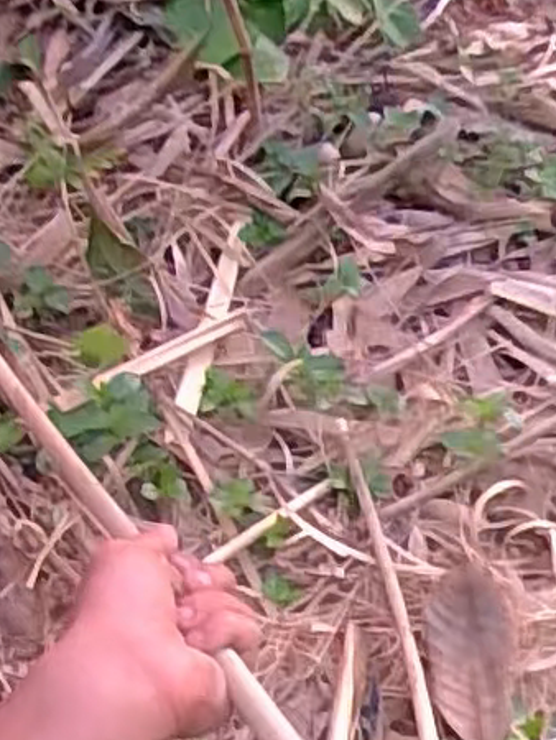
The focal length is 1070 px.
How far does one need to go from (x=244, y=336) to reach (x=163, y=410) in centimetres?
13.3

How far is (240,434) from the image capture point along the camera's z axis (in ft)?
3.276

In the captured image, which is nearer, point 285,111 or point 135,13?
point 285,111

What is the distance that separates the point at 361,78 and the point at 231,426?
0.588m

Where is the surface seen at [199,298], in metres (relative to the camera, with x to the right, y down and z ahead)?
(-0.082, -0.074, 1.133)

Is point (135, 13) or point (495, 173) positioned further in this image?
point (135, 13)

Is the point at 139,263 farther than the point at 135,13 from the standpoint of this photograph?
No

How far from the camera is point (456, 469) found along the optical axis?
968mm

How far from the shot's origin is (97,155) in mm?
1251

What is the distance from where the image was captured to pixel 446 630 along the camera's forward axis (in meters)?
0.840

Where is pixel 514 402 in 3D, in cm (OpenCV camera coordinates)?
(23.0, 3.2, 106.1)

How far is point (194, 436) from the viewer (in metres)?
0.967

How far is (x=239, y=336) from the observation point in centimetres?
107.1

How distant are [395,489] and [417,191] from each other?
1.378 ft

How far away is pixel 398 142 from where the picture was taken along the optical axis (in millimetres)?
1254

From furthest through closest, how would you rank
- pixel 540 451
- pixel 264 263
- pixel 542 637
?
1. pixel 264 263
2. pixel 540 451
3. pixel 542 637

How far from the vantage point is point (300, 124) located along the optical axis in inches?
51.33

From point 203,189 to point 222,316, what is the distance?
16.9cm

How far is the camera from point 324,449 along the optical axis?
99.2cm

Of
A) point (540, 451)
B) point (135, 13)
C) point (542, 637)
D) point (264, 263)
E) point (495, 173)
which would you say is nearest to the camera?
point (542, 637)

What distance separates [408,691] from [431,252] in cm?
51.6

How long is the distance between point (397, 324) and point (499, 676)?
0.422m

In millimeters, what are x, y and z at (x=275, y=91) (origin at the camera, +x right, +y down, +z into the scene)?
(-4, -332, 1328)
